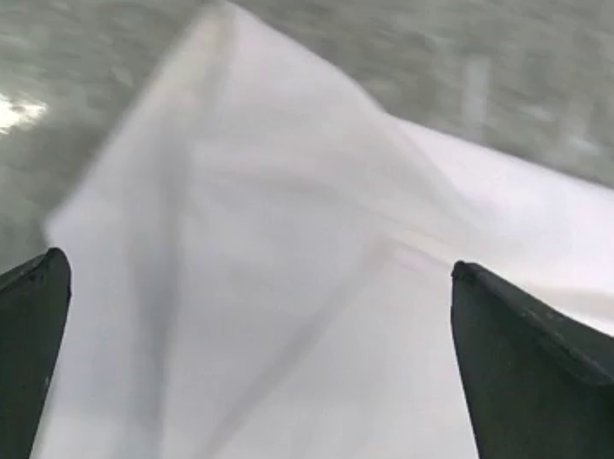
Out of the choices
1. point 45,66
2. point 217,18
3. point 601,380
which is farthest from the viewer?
point 217,18

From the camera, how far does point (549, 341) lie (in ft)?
0.326

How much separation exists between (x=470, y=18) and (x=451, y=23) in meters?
0.011

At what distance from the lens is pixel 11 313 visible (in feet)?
0.388

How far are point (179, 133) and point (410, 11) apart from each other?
0.117 m

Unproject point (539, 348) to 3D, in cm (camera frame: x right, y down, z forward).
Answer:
(3.4, 1.7, 10.0)

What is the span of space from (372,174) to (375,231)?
26 mm

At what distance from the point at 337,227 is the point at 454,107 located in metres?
0.079

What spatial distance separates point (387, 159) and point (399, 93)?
1.17 inches

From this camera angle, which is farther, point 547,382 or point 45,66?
point 45,66

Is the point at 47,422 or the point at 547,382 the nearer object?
the point at 547,382

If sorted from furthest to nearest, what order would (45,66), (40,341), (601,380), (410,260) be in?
(410,260)
(45,66)
(40,341)
(601,380)

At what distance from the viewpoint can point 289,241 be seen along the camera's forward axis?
0.291 metres

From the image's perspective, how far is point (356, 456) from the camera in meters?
0.315

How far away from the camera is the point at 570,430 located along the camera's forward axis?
90 millimetres

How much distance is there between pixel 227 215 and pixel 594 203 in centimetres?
19.2

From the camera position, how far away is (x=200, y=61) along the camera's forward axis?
0.877ft

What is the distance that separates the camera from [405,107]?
0.302 metres

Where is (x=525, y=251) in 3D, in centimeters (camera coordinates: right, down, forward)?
(10.7, 1.1, 33.5)

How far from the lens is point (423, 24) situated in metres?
0.301

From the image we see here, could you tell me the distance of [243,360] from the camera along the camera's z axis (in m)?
0.290

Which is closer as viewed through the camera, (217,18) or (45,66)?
(45,66)

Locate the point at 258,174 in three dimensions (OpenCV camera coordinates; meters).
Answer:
(-0.020, -0.023, 0.282)
